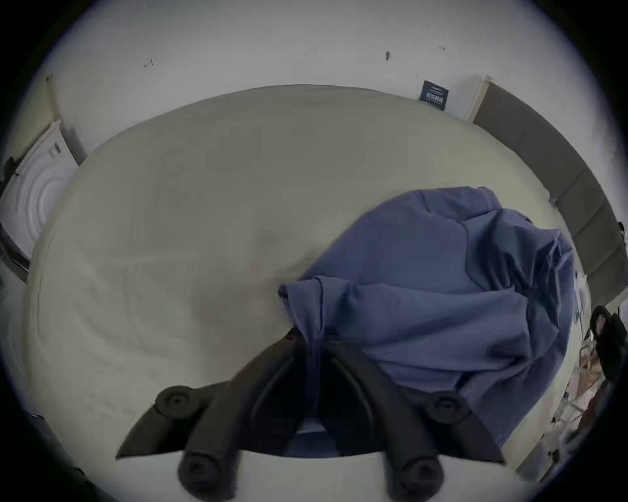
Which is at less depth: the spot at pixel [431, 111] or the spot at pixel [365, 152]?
The spot at pixel [365, 152]
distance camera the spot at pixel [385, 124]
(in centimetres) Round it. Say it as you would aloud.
Thirty centimetres
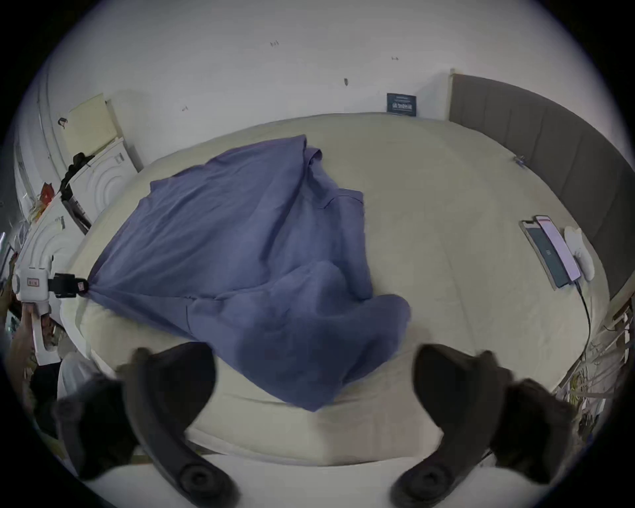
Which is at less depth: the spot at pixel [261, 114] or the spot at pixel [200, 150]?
The spot at pixel [200, 150]
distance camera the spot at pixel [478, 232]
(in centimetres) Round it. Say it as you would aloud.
Nineteen centimetres
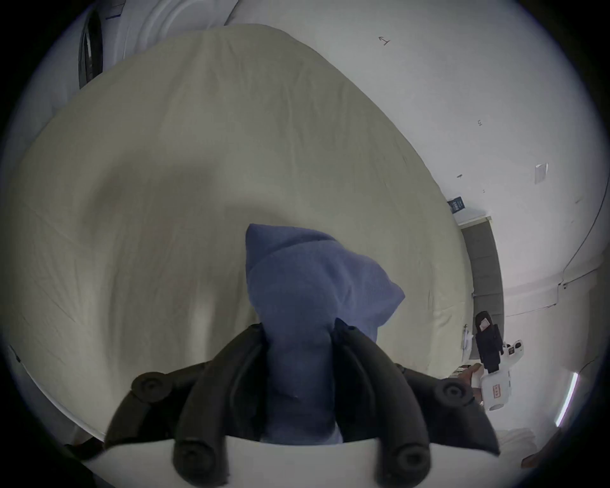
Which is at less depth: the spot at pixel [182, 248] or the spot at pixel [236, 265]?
The spot at pixel [182, 248]
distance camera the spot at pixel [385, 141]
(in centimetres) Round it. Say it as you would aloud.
Forty-eight centimetres
